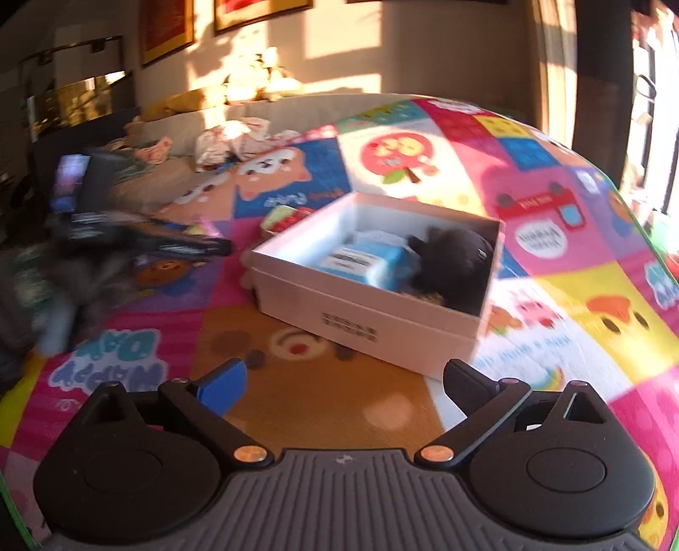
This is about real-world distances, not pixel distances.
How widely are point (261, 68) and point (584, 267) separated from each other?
5.561ft

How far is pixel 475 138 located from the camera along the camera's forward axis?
0.504 m

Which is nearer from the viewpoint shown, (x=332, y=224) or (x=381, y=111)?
(x=332, y=224)

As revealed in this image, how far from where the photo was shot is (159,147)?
4.968 feet

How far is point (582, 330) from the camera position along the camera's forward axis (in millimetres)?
261

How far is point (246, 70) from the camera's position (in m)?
1.364

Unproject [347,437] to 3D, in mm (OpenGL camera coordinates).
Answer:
(2, -102, -196)

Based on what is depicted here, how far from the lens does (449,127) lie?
0.533 meters

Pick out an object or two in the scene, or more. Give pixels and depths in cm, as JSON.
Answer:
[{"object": "white box", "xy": [374, 305], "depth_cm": 22.7}]

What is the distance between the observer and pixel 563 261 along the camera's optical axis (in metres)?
0.374

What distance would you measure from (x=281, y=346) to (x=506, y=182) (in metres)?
0.433

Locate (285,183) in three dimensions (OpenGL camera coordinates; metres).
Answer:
(-0.098, 0.172, -0.505)

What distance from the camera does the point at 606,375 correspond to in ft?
0.673

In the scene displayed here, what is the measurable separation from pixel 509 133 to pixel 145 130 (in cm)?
215.5

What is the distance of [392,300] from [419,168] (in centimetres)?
36.0

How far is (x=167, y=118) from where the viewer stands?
1.550 metres

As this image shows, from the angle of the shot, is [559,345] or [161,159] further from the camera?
[161,159]

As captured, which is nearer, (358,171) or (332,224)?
(332,224)
